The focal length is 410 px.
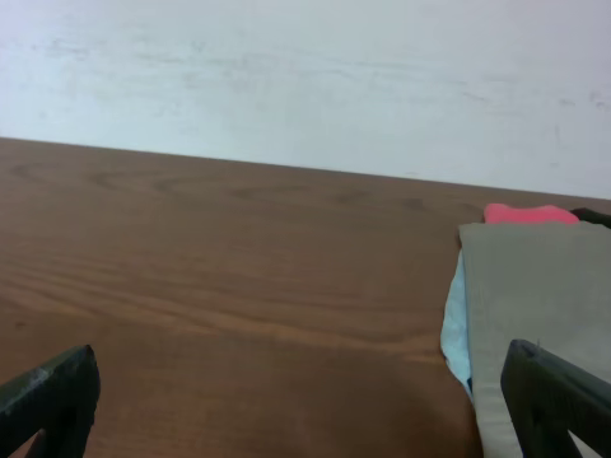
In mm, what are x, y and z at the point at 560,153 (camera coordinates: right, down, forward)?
(337, -100, 548)

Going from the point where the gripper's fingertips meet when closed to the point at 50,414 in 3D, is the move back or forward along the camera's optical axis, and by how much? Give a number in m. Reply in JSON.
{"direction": "back", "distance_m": 0.018}

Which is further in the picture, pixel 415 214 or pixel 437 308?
pixel 415 214

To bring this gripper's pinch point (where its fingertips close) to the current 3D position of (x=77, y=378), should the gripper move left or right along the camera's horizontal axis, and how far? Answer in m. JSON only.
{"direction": "left", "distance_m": 0.046}

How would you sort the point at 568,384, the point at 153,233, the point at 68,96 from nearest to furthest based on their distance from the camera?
the point at 568,384 < the point at 153,233 < the point at 68,96

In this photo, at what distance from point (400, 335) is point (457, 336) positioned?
0.044m

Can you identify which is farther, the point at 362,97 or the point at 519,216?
the point at 362,97

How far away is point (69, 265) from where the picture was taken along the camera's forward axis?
377 millimetres

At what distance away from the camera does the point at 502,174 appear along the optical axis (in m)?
0.572

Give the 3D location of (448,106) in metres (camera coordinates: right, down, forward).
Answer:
(0.185, -0.158, 0.534)

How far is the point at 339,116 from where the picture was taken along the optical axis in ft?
1.829

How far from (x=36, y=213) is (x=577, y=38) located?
2.126 feet

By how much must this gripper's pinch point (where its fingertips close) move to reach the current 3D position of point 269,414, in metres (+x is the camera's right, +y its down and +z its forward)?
(-0.021, 0.086, 0.172)

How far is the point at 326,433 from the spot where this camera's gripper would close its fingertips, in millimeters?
189

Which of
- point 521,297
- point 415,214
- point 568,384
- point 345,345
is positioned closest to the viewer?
point 568,384

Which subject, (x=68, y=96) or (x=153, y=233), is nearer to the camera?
(x=153, y=233)

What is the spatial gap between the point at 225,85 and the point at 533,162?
0.427 meters

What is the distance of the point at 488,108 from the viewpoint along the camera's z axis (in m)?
0.531

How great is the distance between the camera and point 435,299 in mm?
374

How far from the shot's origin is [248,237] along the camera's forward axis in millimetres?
439

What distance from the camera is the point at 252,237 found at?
440 mm

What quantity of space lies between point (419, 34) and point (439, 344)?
368 millimetres

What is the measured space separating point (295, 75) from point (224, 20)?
0.111 metres

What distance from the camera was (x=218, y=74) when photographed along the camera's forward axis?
21.61 inches

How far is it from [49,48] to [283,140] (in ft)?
1.141

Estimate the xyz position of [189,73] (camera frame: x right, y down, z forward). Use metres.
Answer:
(-0.157, -0.211, 0.553)

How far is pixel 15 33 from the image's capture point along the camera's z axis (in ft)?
1.816
